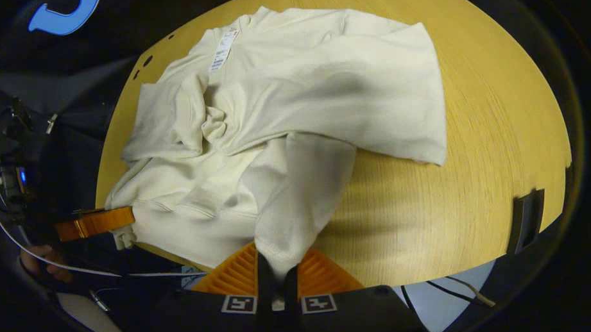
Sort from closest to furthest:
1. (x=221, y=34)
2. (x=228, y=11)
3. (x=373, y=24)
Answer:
(x=373, y=24)
(x=221, y=34)
(x=228, y=11)

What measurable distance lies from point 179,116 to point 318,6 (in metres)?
0.359

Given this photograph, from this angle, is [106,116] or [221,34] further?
[106,116]

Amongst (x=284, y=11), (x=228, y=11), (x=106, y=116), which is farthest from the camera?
(x=106, y=116)

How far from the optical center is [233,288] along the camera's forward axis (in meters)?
0.077

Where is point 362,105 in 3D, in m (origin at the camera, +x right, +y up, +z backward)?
(0.073, 0.071, -0.200)

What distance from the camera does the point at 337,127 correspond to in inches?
7.80

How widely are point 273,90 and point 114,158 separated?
1.707ft

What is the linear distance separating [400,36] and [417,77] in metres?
0.083

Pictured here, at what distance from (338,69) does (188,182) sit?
24.6cm

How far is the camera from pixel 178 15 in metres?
0.408

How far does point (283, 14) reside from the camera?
288 mm

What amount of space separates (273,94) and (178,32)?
22.48 inches

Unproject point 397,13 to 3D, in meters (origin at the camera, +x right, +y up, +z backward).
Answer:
(0.192, 0.292, -0.229)

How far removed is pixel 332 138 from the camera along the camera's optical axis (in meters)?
0.199

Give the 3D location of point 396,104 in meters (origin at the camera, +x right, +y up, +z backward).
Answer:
(0.110, 0.072, -0.193)

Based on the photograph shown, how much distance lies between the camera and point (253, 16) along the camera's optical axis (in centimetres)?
33.3

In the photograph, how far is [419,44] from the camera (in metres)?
0.192

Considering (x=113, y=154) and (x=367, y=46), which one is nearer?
(x=367, y=46)

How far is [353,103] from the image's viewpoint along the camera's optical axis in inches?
8.02

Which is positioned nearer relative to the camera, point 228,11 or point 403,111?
point 403,111

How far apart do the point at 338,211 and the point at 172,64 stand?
0.492 meters

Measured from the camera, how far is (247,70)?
0.963ft
